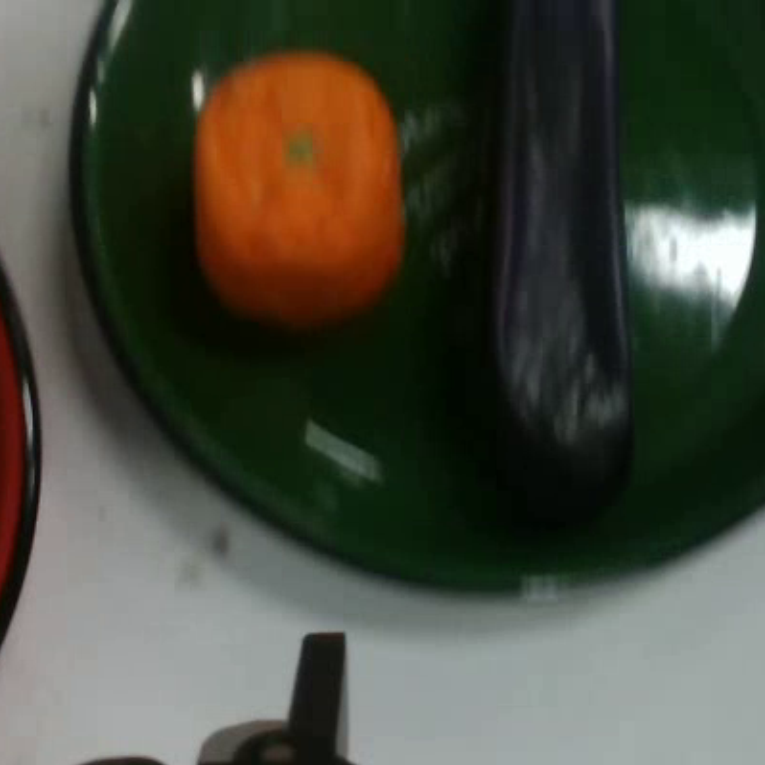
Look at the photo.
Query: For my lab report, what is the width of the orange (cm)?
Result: roughly 5.0 cm
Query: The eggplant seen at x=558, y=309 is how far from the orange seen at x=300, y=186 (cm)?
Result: roughly 7.0 cm
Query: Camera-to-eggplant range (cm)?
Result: roughly 28.9 cm
